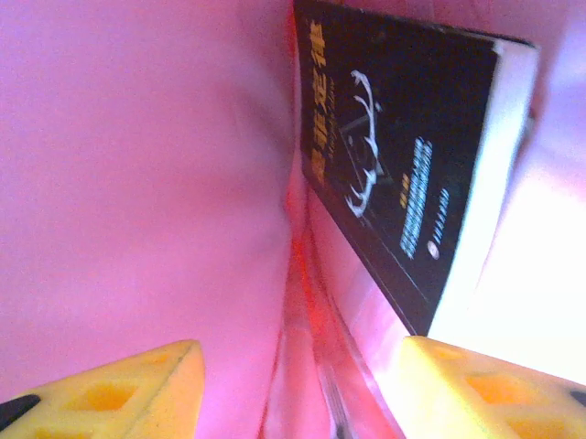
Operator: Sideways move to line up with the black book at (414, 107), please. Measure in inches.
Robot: Right: 1.8 inches.
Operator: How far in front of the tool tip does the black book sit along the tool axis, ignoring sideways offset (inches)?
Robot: About 3.2 inches.
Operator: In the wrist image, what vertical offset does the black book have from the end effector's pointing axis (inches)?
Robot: Up: 2.0 inches.
